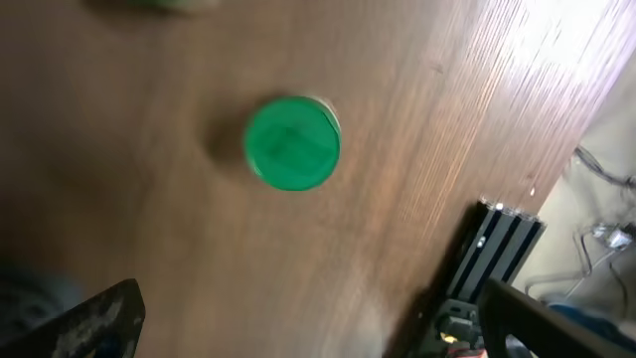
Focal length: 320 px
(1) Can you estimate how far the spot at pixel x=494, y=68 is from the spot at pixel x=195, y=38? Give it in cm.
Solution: 26.0 cm.
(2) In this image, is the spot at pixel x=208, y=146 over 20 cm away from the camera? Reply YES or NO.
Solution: YES.
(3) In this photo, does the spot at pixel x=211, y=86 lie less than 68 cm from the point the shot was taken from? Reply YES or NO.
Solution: YES.
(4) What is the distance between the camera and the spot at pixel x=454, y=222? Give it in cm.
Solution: 32.6 cm.
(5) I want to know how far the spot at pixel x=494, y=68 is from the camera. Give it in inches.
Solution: 10.9 in.
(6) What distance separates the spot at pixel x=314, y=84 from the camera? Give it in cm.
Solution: 28.7 cm.
